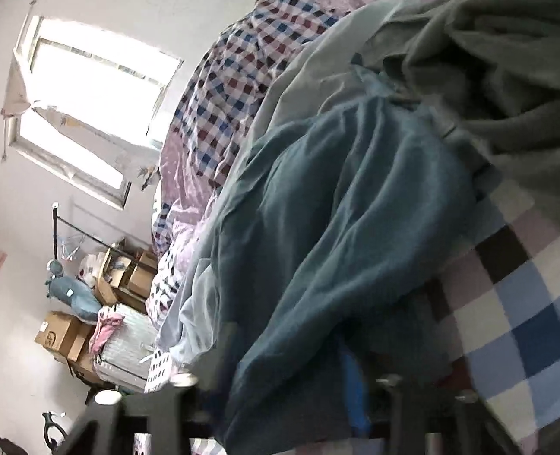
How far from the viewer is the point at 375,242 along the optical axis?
12.2 cm

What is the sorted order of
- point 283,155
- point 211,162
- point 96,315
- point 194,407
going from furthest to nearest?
1. point 96,315
2. point 211,162
3. point 283,155
4. point 194,407

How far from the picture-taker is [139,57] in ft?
3.215

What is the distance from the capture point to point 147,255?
1519mm

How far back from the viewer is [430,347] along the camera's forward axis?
10.4cm

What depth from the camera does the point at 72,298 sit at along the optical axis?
1.268 metres

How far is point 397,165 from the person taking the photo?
0.135 metres

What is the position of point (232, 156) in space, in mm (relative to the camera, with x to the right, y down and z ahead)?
(-107, -162, 576)

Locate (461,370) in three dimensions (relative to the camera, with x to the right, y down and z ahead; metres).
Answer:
(0.084, 0.063, 0.088)

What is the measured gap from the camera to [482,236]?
112 mm

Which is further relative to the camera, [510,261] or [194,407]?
[510,261]

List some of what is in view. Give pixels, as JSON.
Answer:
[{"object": "teal garment", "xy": [336, 242]}]

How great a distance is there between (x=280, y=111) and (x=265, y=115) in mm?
58

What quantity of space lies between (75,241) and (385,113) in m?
1.953

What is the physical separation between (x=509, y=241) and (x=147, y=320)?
160.0cm

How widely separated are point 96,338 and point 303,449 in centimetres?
143.4

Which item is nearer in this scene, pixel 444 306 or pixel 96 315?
pixel 444 306

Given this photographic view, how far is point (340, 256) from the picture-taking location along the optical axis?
0.125 m
